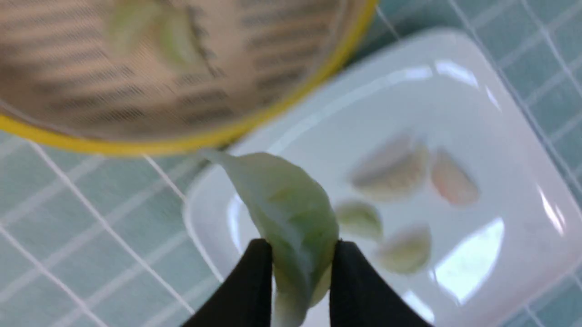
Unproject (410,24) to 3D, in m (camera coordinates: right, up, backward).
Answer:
(0.084, 0.104, -0.297)

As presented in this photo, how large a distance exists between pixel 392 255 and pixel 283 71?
15.2 cm

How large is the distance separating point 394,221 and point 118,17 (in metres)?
0.219

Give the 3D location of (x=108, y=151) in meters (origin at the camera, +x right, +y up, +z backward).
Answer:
(-0.089, 0.008, -0.199)

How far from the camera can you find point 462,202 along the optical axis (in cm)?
30.5

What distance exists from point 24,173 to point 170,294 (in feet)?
0.388

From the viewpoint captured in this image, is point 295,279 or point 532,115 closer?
point 295,279

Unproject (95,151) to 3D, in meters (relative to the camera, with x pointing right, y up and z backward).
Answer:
(-0.095, 0.008, -0.199)

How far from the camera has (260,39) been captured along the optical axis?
0.833ft

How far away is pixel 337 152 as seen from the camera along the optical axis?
0.935ft

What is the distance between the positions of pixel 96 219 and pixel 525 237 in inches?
12.21

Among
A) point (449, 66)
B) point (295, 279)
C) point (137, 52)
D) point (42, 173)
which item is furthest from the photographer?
point (449, 66)

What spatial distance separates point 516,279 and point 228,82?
0.261 m

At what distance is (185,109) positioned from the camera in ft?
0.795

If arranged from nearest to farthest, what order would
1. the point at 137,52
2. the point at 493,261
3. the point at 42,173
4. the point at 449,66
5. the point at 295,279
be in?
the point at 295,279 → the point at 137,52 → the point at 42,173 → the point at 449,66 → the point at 493,261

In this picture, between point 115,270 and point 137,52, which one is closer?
point 137,52

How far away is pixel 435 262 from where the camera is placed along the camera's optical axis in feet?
1.003

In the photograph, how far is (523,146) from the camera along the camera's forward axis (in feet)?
1.005

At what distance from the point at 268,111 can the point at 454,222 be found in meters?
0.178

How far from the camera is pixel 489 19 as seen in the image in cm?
30.7

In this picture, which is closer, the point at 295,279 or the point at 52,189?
the point at 295,279

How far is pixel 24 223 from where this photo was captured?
25.5 cm

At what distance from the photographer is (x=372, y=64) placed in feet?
0.894
